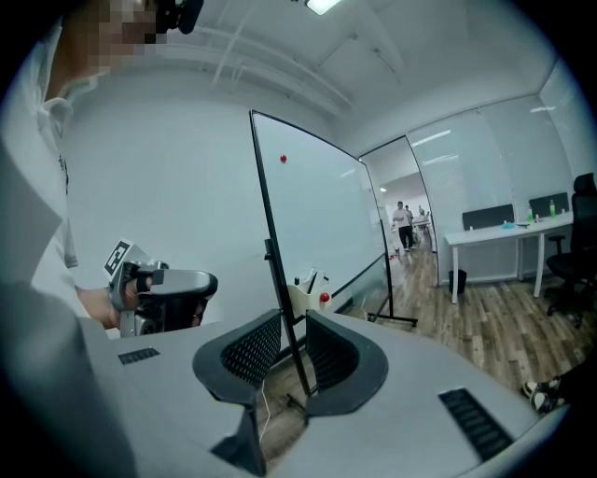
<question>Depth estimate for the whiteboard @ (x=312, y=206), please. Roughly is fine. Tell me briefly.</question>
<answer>Maybe 63 cm.</answer>
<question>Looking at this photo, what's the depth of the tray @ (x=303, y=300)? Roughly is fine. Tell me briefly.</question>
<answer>44 cm, roughly.</answer>
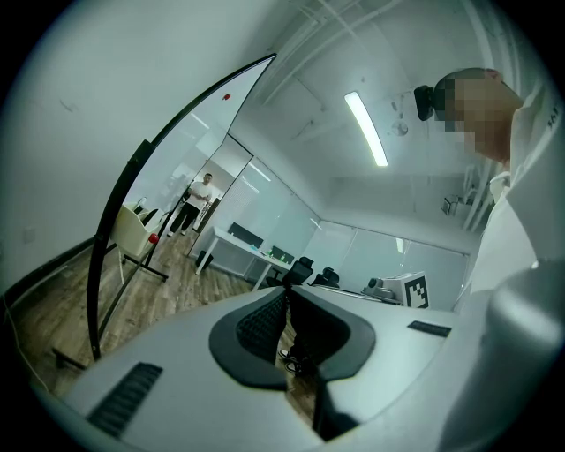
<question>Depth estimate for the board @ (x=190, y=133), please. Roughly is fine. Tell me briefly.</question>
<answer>Maybe 38 cm.</answer>
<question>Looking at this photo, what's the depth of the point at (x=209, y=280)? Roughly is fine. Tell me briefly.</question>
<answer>193 cm, roughly.</answer>
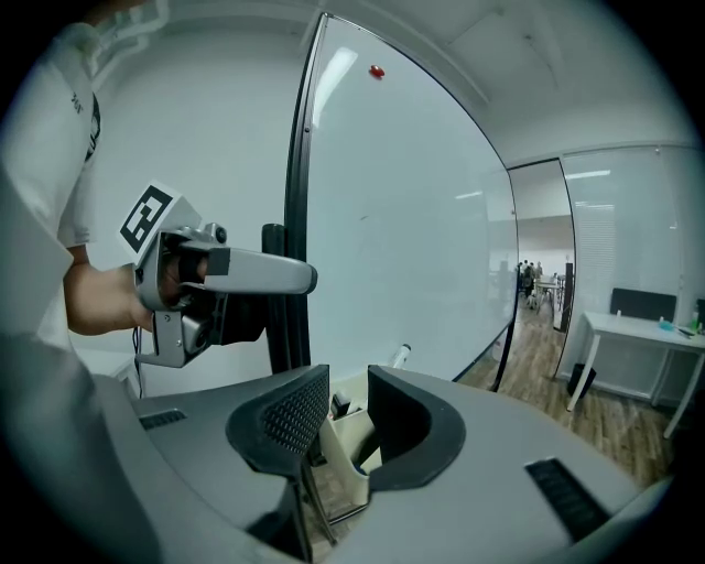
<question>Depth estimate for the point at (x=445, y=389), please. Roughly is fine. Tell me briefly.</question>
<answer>Maybe 7 cm.</answer>
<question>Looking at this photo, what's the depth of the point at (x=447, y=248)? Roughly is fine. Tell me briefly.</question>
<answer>31 cm, roughly.</answer>
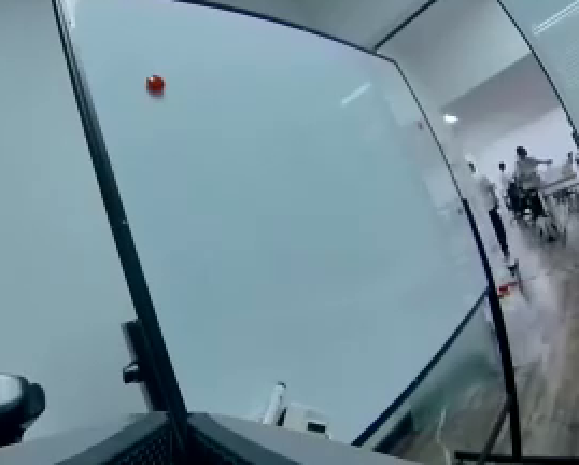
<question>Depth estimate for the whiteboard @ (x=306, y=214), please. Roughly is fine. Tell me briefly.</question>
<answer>Maybe 58 cm.</answer>
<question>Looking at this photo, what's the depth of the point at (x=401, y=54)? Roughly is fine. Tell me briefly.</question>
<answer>236 cm, roughly.</answer>
